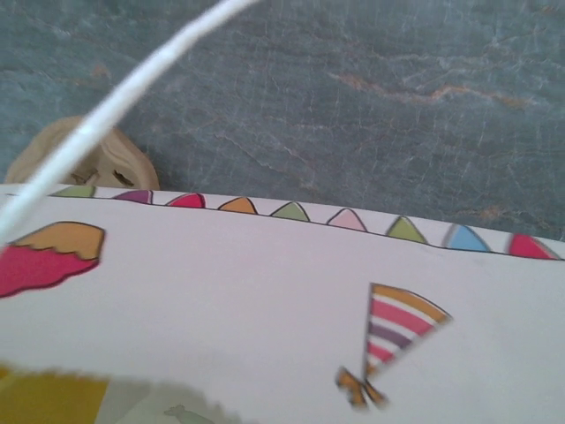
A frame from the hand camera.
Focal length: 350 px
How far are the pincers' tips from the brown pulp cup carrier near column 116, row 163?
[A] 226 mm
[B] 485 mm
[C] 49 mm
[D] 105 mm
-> A
